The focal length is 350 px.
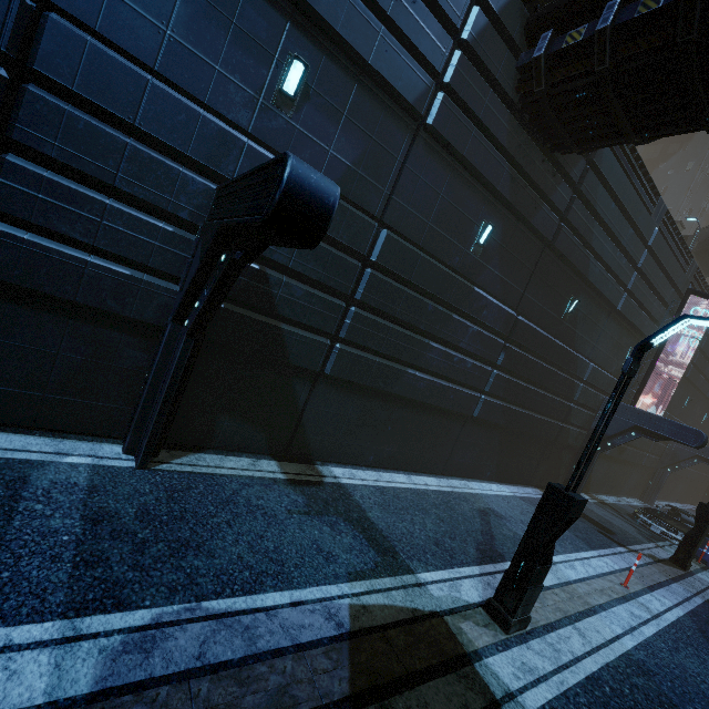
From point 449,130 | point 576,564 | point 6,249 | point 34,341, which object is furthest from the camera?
point 576,564

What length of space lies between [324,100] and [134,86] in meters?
3.19

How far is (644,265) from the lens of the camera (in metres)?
14.6

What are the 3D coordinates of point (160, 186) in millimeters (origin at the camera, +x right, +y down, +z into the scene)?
(-3100, -2676, 5652)

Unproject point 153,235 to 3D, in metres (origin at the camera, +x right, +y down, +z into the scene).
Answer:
(-3.29, -1.95, 5.79)

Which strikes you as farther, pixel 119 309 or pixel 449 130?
pixel 449 130

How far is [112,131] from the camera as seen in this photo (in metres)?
5.20

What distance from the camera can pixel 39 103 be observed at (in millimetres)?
4730

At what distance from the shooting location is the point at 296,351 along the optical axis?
304 inches

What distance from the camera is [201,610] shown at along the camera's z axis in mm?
4066

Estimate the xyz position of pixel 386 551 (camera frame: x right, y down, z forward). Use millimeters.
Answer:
(590, 3677, 6629)

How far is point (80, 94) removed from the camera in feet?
16.1

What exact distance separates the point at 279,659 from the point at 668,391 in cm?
2621

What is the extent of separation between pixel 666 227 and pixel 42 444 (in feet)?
74.3

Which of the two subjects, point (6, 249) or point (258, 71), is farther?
point (258, 71)

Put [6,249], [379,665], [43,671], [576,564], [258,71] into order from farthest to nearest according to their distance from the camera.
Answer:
[576,564]
[258,71]
[6,249]
[379,665]
[43,671]

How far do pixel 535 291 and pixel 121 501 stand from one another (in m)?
12.3

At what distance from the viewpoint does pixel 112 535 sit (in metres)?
4.56

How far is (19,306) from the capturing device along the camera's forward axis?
5371 millimetres

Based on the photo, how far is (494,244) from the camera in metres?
10.2

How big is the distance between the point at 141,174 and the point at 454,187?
6861 mm

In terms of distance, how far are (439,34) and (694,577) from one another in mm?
18479

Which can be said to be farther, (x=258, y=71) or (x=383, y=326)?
(x=383, y=326)
